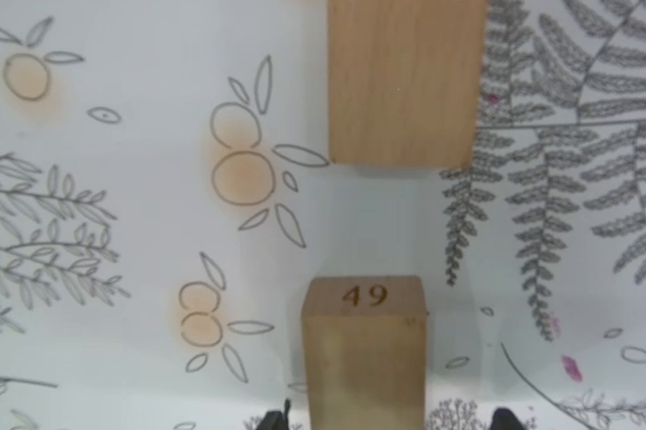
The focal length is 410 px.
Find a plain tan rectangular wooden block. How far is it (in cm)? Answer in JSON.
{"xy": [366, 313], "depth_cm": 8.1}
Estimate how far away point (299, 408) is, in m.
0.105
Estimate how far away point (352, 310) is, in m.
0.082
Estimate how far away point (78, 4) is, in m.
0.076
